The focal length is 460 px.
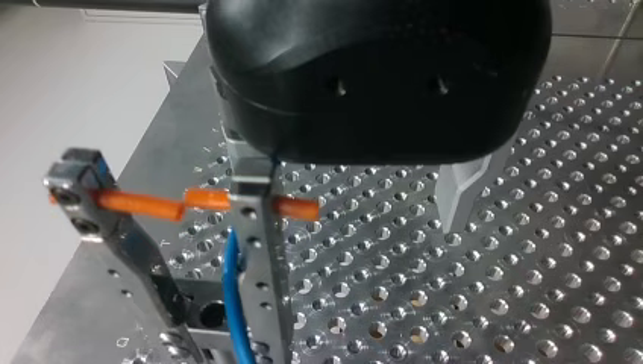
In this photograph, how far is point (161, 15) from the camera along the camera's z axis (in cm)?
52.0

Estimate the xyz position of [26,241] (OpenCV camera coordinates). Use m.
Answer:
(-0.181, 0.030, 0.280)

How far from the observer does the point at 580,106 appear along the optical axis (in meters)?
0.344

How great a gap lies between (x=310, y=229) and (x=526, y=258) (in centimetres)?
12.2

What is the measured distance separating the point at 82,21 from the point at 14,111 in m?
0.177

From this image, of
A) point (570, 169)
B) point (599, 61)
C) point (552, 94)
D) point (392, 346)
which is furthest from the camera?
point (599, 61)

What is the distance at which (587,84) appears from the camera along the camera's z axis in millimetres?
362

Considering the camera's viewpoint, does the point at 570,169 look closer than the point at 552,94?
Yes

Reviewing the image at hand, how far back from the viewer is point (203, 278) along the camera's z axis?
25.4cm

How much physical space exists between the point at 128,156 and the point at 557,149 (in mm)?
297

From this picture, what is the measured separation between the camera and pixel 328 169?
305mm

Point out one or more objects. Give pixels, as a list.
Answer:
- metal post (261, 257)
- orange clip (205, 200)

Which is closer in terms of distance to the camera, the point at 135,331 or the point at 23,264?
the point at 135,331

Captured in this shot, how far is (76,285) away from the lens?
24.8cm

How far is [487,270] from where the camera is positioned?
0.250 meters

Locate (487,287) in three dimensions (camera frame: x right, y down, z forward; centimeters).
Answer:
(8.5, 5.0, 24.3)

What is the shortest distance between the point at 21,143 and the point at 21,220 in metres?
0.086

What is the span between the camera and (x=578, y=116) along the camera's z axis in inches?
13.24
